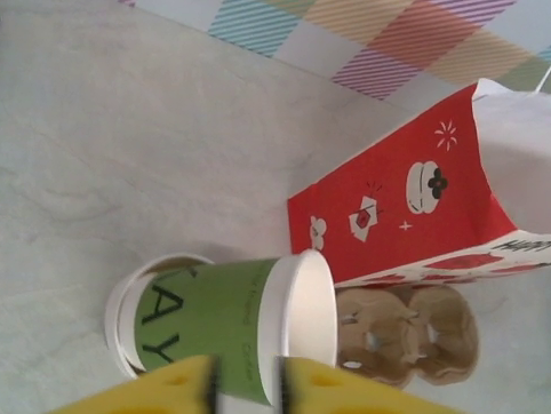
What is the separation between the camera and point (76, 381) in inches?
14.76

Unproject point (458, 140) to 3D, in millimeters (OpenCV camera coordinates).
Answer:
(124, -45, 312)

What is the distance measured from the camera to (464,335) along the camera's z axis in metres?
0.540

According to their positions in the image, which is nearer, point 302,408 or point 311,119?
point 302,408

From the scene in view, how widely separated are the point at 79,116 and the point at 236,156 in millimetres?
171

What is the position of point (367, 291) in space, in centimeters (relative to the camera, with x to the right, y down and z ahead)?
(9.8, 9.0, 48.7)

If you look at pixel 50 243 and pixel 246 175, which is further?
pixel 246 175

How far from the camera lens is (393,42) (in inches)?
21.12

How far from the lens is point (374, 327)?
20.59 inches

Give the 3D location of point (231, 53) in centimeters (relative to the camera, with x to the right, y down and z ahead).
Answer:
(-5.4, -18.8, 54.7)

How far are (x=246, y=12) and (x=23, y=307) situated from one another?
14.95 inches

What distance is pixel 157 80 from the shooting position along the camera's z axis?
0.490 meters

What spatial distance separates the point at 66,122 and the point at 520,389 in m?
0.651

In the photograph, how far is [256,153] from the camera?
52.4 centimetres

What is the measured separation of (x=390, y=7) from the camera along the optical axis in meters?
0.486

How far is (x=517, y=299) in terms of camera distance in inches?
25.94

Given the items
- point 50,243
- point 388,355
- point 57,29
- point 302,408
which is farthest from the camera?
point 388,355

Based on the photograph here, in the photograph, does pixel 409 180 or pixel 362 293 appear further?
pixel 362 293

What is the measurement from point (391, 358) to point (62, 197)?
38.2 centimetres

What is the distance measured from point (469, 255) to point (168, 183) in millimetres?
291

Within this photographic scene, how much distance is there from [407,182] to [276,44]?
0.923 feet

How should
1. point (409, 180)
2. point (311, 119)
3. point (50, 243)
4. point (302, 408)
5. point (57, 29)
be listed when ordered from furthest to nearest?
point (311, 119), point (57, 29), point (50, 243), point (409, 180), point (302, 408)

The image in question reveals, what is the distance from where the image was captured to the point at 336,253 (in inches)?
16.99
